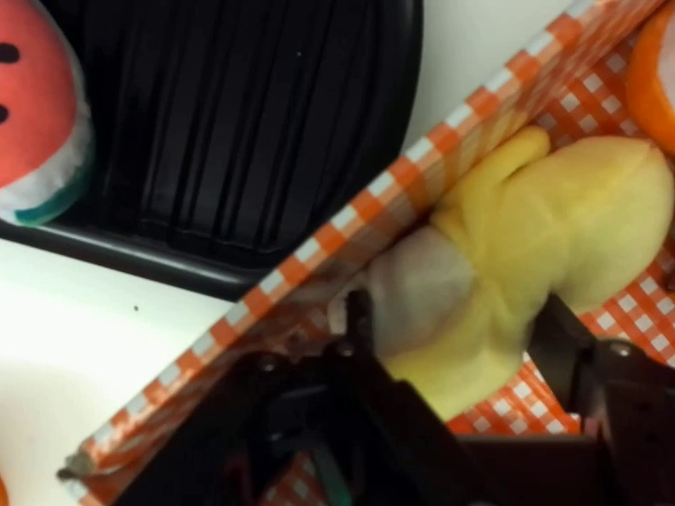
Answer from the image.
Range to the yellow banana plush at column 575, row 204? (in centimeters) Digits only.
14.8
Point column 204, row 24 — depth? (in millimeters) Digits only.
203
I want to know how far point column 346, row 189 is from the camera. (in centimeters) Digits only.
18.1
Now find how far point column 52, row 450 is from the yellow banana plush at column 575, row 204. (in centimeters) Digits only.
23.6
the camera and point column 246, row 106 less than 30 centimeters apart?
yes
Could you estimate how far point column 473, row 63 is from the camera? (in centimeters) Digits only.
20.1
